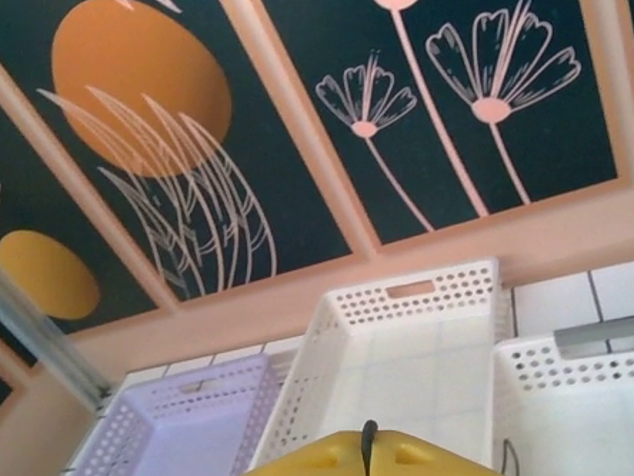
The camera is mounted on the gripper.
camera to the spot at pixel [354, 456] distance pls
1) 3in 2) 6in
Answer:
1
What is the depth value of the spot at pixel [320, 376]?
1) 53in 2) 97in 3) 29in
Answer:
3
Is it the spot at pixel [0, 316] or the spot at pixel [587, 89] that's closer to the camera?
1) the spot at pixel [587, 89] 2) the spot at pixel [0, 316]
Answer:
1
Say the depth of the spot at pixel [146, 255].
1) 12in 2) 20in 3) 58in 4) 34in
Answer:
4
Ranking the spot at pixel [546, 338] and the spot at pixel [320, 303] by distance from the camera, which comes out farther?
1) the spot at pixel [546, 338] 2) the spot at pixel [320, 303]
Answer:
2
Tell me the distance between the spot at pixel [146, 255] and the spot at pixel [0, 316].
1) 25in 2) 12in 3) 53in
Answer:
2
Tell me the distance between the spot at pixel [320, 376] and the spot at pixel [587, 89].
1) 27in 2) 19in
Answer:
2
